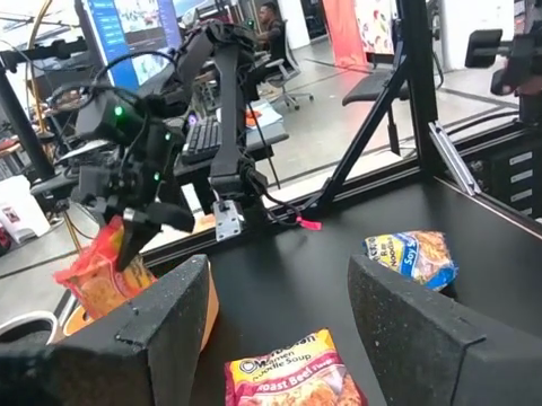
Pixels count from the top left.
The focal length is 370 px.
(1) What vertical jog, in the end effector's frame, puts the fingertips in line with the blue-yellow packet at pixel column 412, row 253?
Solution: down: 16.3 centimetres
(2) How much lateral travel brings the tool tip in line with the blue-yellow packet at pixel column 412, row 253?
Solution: right: 20.5 centimetres
